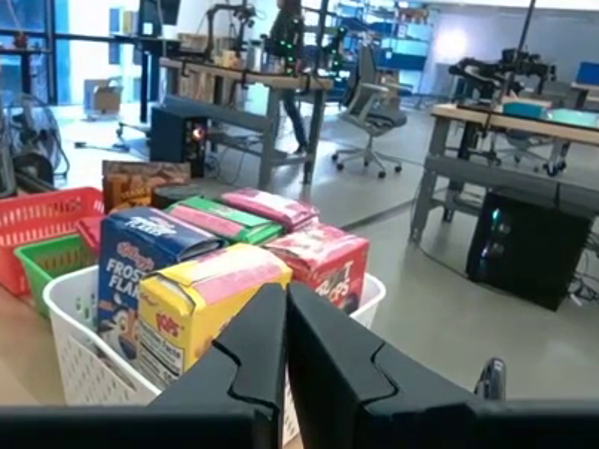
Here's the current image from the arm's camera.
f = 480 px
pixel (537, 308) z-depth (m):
2.0
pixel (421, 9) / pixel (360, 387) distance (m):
4.3
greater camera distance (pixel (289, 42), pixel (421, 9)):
pixel (421, 9)
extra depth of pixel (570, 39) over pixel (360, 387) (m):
3.8
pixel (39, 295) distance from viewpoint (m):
0.4
